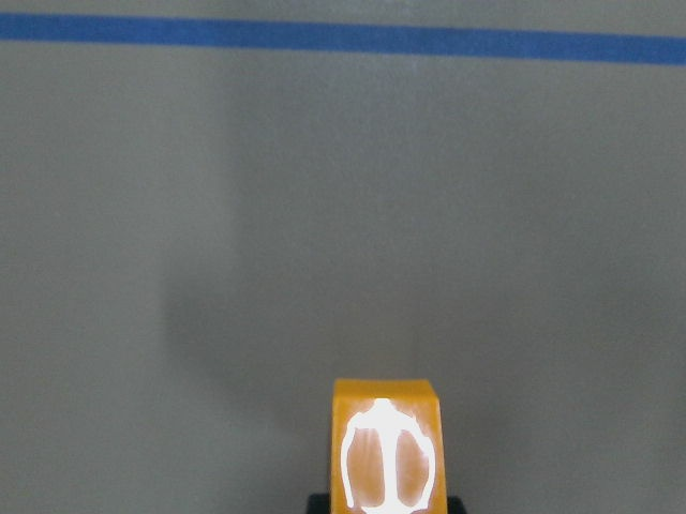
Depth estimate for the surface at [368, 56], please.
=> It's about 18.2 cm away.
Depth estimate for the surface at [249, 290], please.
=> It's about 18.5 cm away.
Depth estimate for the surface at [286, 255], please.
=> It's about 18.4 cm away.
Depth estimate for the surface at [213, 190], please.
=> It's about 18.5 cm away.
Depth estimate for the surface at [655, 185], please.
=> It's about 17.9 cm away.
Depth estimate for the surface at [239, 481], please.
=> It's about 18.7 cm away.
